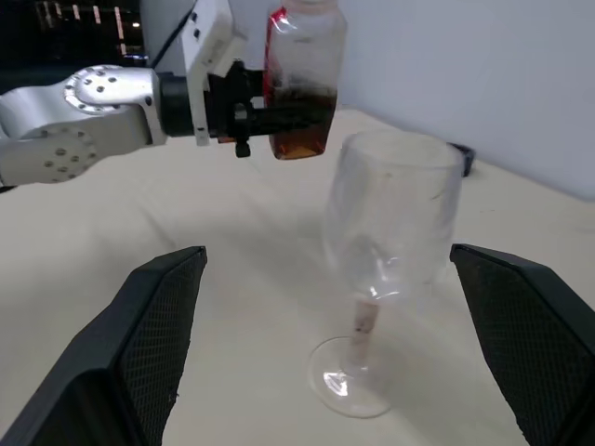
Depth of the bottle at pixel (300, 83) from the viewer? Roughly is fine. Write numbers in words.

Twenty-nine centimetres

The spot at pixel (189, 312) and the spot at pixel (565, 348): which of them is farther from the lens?

The spot at pixel (189, 312)

Not the pixel distance, the real one: how far is the bottle at pixel (300, 83) from the spot at pixel (400, 368)? Roughly is fine. Write numbers in words.

Twenty-three centimetres

Depth estimate for the spot at pixel (400, 368), please. Roughly is fine. Write numbers in words.

Twenty-eight centimetres

What's the depth of the spot at pixel (91, 258) in this frame? Roughly is fine. Write numbers in words.

Thirty-eight centimetres

Is the camera more than 23 centimetres away from the spot at pixel (134, 224)? (yes/no)

Yes

the spot at pixel (280, 204) further from lens than the spot at pixel (118, 413)
(yes/no)

Yes

So how far is the spot at pixel (91, 258) from the spot at pixel (280, 204)? Roughly is fine. Write numbers in words.

Twenty-two centimetres

